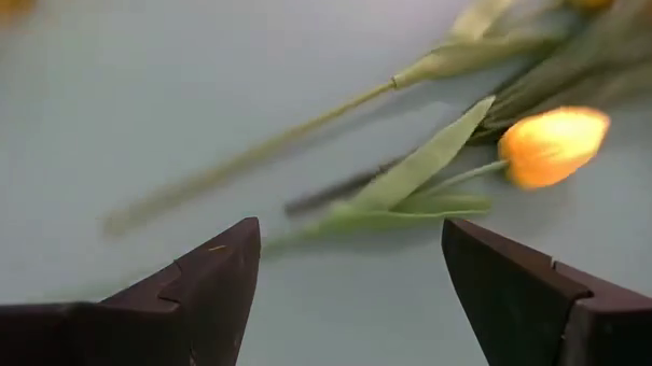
the yellow tulip @ (550, 144) in-plane end effector correction (mm) = 96 right / 10 up
measured fingertip distance to the green stem @ (166, 198) (mm) = 129
jaw tips to the yellow tulip @ (550, 144) forward along the gripper's axis (mm) = 63
